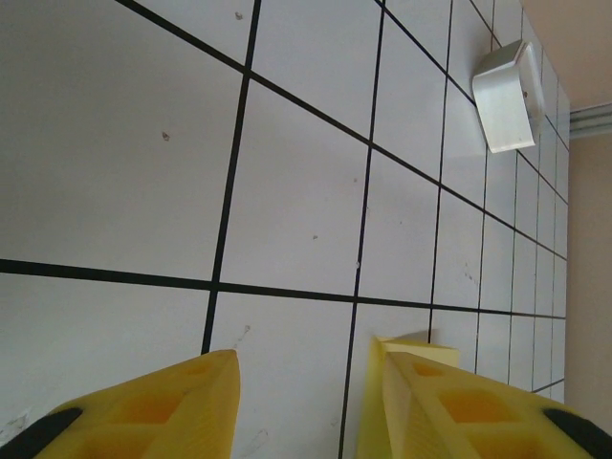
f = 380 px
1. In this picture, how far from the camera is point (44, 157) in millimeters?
120
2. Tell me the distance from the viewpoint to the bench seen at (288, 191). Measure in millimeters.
194
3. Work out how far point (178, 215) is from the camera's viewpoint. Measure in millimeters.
152
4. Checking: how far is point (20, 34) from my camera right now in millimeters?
116
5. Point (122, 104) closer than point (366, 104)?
Yep.
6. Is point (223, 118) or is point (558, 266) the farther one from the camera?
point (558, 266)
